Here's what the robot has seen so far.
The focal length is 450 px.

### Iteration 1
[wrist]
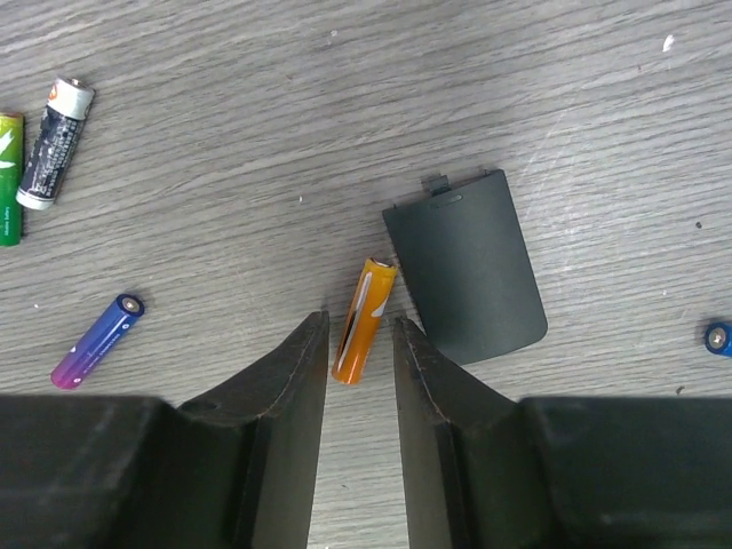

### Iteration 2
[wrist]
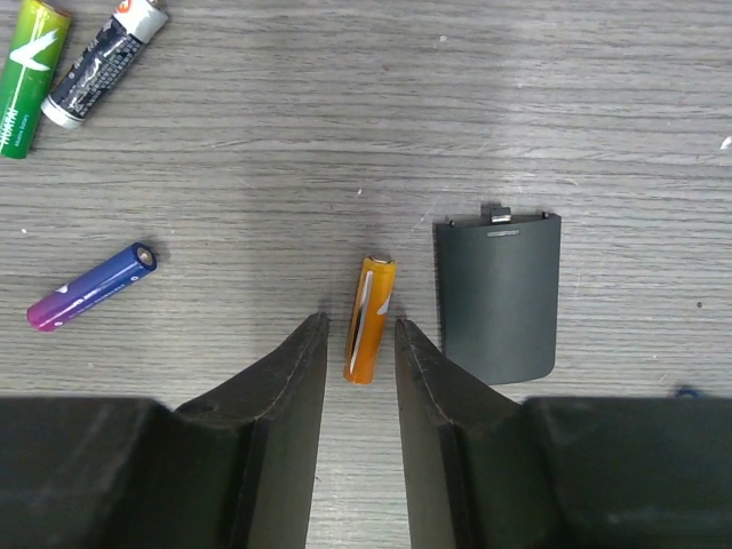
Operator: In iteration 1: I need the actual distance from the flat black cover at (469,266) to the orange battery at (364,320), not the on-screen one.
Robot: 3.7 cm.
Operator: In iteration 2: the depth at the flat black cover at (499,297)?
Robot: 14.3 cm.
